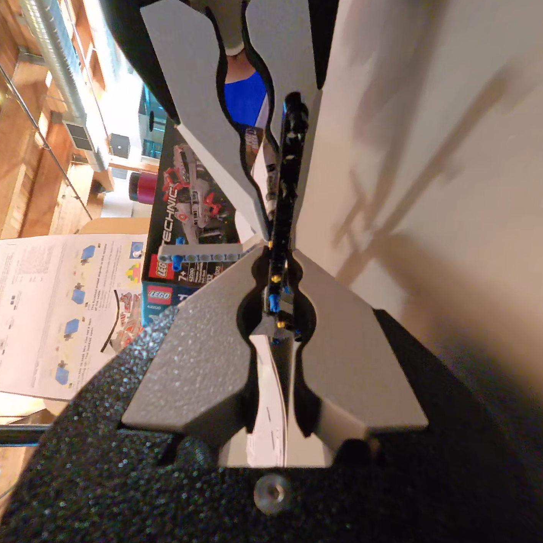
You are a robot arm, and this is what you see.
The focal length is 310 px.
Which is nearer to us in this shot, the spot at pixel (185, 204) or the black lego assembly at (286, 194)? The black lego assembly at (286, 194) is the nearer one.
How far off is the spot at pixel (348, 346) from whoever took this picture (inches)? Approximately 3.2 inches.
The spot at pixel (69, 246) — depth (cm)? 56.8 centimetres or so.
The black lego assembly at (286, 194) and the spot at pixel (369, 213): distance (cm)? Just about 6.1 centimetres.
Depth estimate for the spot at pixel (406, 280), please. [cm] The spot at pixel (406, 280) sits about 12.4 centimetres away.
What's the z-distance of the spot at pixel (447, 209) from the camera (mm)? It's 109 millimetres away.
